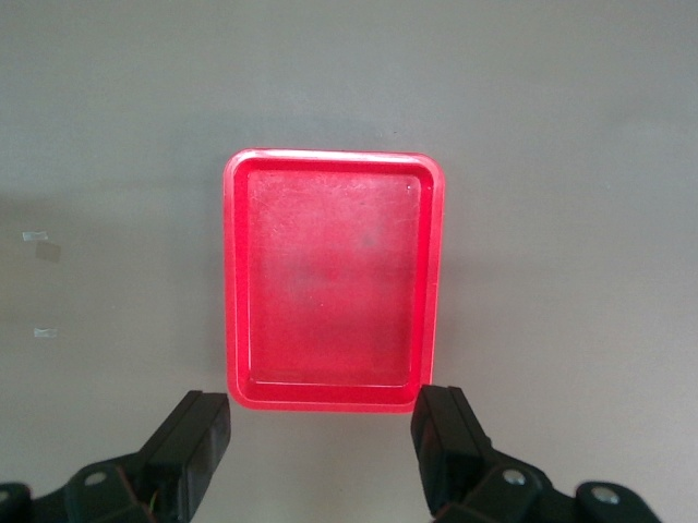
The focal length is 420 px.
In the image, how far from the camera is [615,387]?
0.578m

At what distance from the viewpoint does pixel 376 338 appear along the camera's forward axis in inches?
22.21

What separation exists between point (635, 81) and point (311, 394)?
1.855 feet

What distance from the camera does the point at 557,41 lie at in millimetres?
501

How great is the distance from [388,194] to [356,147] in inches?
2.78

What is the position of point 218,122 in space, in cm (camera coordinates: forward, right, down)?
(51.8, -16.4, -17.4)

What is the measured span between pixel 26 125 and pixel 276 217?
32.8cm

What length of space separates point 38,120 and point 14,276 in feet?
0.673

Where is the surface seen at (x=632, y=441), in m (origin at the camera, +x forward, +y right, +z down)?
(0.592, 0.397, 0.253)

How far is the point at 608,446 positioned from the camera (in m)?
0.593

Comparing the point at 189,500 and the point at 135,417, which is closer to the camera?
the point at 189,500

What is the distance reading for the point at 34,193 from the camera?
1.748 ft

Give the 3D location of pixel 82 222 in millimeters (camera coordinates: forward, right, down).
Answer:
(539, -347, -52)

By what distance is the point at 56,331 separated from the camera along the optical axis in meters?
0.564

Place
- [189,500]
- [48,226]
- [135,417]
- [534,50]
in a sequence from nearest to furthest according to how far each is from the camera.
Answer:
[189,500] → [534,50] → [48,226] → [135,417]

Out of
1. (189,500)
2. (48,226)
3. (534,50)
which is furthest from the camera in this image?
(48,226)

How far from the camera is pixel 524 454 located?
1.958 feet

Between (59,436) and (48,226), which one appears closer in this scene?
(48,226)

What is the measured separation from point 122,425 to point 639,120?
2.603ft

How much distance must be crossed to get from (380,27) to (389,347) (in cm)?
39.9

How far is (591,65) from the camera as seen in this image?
0.506m

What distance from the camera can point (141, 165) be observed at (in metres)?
0.527

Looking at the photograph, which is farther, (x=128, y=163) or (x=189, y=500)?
(x=128, y=163)
